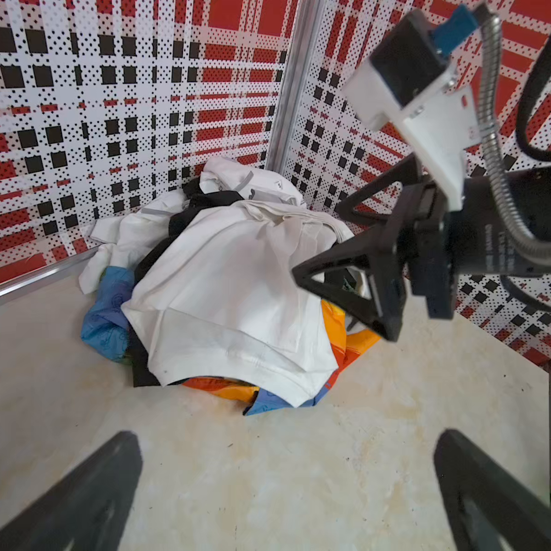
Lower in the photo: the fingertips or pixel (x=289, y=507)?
pixel (x=289, y=507)
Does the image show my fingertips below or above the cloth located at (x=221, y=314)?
below
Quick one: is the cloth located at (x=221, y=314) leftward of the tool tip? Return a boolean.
true
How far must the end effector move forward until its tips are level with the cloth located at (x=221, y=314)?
23.4 cm
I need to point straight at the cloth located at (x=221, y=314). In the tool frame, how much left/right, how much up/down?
7.1 cm left, then 11.1 cm down
